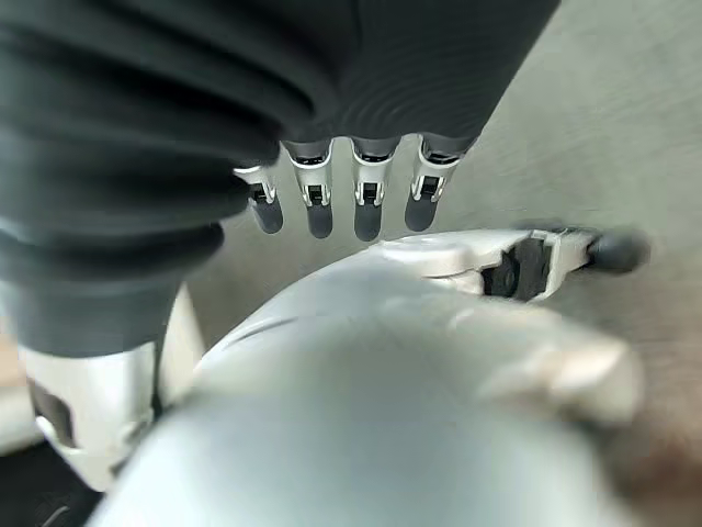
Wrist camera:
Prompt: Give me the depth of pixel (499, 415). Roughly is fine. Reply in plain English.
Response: In camera coordinates, pixel (499, 415) has a depth of 0.13 m.

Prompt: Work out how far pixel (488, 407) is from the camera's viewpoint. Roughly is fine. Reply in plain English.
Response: From the viewpoint of this photo, pixel (488, 407) is 0.13 m away.

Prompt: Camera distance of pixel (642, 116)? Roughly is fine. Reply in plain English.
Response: Seen from the camera, pixel (642, 116) lies at a depth of 0.51 m.

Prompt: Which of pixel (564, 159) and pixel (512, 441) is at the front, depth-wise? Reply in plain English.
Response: Pixel (564, 159) and pixel (512, 441) differ in depth, and the closer of them is pixel (512, 441).

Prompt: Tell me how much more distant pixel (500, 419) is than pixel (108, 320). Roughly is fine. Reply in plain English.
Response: The camera's distance to pixel (500, 419) is greater than its distance to pixel (108, 320) by 0.07 m.

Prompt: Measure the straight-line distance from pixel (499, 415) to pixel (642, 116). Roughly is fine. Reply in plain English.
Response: The estimated distance from pixel (642, 116) to pixel (499, 415) is 0.62 m.

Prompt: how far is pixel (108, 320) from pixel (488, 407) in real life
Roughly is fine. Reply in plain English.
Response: The straight-line distance between pixel (488, 407) and pixel (108, 320) is 0.13 m.

